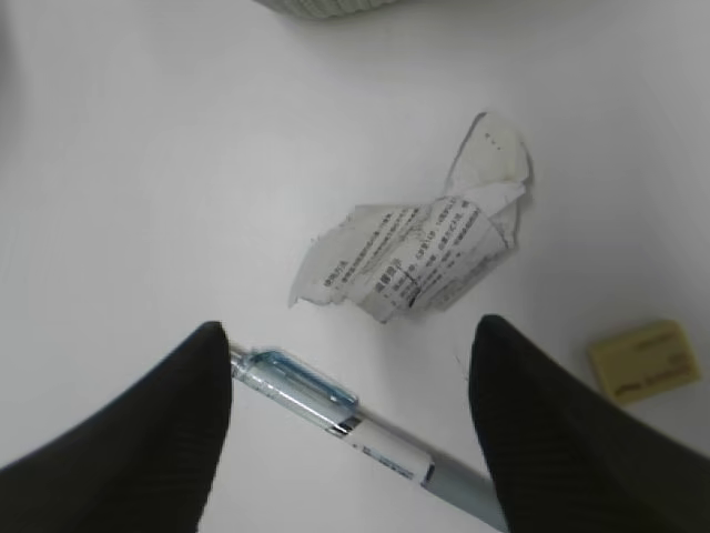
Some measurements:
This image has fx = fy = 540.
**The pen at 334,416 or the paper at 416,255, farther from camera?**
It would be the pen.

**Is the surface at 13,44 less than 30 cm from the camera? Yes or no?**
yes

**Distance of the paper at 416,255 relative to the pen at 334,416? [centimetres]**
8 cm or so.

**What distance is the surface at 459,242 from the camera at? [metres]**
Roughly 0.18 m from the viewpoint.

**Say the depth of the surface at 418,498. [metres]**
Approximately 0.21 m.

